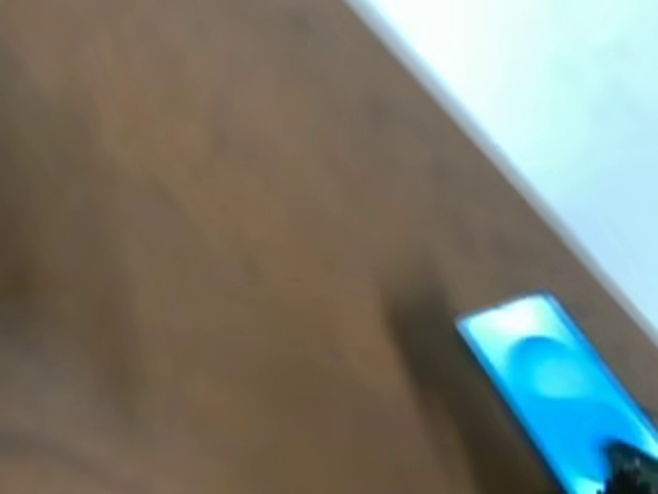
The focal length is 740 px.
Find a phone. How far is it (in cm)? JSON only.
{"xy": [577, 410], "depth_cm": 43.4}
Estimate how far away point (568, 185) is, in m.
0.814
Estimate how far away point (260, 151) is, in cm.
60.3
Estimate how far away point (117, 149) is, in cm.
51.6
